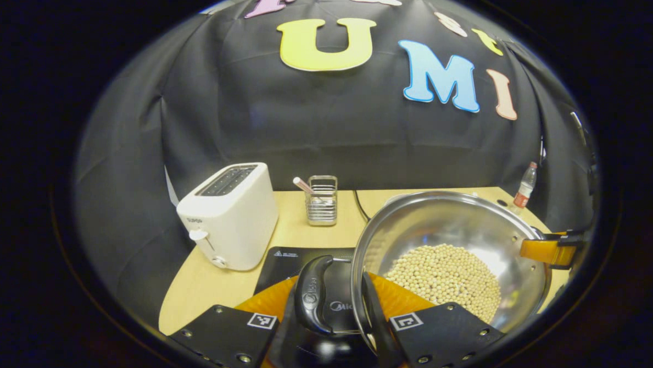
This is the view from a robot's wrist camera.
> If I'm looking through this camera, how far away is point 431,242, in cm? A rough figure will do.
21 centimetres
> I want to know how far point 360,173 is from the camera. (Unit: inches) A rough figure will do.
24 inches
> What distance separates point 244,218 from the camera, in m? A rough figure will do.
0.28 metres
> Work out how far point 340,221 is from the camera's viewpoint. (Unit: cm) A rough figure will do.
46 centimetres
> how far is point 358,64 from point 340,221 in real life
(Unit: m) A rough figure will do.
0.55 metres
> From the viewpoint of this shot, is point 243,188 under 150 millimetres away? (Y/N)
N
